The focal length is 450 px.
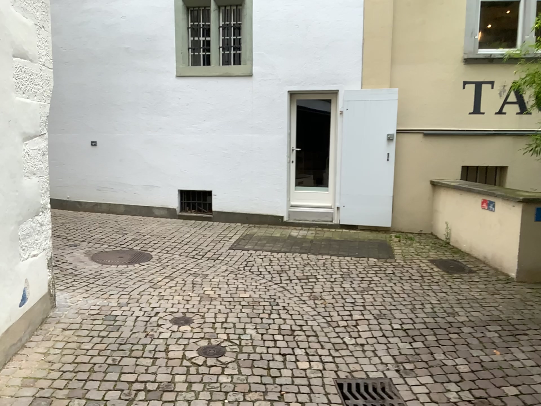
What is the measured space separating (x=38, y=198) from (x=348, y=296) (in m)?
2.98

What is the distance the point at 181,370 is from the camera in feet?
9.84

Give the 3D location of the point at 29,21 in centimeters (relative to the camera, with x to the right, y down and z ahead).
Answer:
(-175, -134, 333)

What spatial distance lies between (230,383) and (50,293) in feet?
6.40

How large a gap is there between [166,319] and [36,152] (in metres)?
1.69

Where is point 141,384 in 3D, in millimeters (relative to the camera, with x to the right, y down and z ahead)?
(-773, 1128, 2801)

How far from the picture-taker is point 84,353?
10.3ft

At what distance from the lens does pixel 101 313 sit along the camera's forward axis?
3.85 m

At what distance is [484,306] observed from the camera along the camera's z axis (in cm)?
425

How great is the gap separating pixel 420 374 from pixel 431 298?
1.53 metres

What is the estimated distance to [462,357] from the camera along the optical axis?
3.30 meters

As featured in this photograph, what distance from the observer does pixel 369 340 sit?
3574mm

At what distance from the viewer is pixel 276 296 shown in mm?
4500

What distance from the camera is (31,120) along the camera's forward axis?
3.36 meters

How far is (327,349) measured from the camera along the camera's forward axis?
3420 mm

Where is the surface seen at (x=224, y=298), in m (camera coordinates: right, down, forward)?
(-0.41, 0.92, 4.38)
